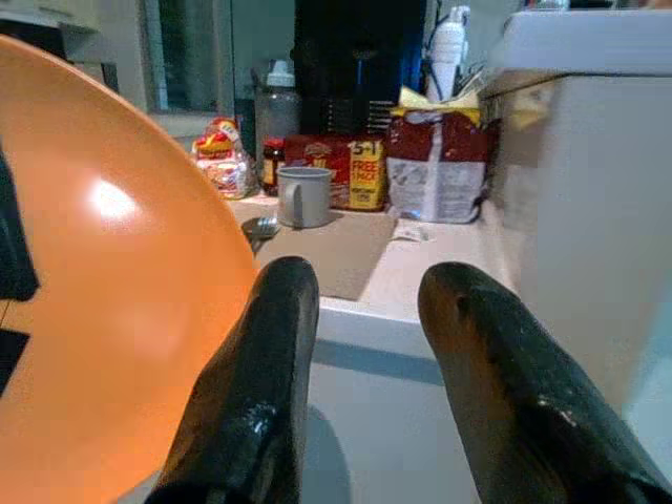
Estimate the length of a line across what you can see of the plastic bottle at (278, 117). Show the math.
Physical size ≈ 8.8 cm
Endpoints: (255, 117), (299, 117)
Size in pixels = 299 - 255 = 44 px
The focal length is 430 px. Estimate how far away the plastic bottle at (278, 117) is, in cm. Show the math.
Depth = focal length × physical size / size in pixels = 430 × 8.8 / 44 = 86.0 cm
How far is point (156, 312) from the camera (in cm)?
23.1
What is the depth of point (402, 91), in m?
0.81
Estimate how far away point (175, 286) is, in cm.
24.0
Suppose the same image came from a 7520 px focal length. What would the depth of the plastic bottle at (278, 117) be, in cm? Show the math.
Depth = focal length × physical size / size in pixels = 7520 × 8.8 / 44 = 1504.0 cm
